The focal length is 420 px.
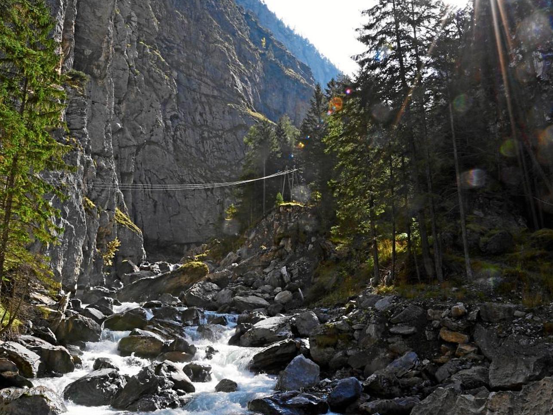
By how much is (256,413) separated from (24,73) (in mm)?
14150

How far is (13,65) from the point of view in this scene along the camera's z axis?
16.0 meters

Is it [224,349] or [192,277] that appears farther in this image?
[192,277]

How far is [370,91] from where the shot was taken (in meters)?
21.0

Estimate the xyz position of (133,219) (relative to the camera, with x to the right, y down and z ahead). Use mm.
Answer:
(-24299, 1969, 71258)

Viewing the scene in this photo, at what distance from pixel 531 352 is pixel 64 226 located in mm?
28427

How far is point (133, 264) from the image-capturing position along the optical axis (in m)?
55.2

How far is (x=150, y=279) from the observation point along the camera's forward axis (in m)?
36.7

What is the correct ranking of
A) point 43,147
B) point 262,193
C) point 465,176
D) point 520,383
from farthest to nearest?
point 262,193 > point 465,176 > point 43,147 > point 520,383

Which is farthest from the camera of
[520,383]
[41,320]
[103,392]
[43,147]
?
[41,320]

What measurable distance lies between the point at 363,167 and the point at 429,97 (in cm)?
488

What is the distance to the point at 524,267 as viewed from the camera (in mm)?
17000

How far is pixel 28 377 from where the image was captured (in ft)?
42.5

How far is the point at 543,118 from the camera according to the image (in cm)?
2436

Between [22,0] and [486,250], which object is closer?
[22,0]

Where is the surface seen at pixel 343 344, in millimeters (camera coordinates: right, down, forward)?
(2445, 4976, 15899)

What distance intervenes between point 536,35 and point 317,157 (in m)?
20.9

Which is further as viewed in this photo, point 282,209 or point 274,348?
point 282,209

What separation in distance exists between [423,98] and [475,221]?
877cm

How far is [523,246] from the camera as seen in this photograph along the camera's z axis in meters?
19.9

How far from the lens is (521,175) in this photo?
25.6m

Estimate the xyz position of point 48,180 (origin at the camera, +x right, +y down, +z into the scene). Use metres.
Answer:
(-15.16, -1.82, 27.68)

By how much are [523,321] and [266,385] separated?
8.16 meters
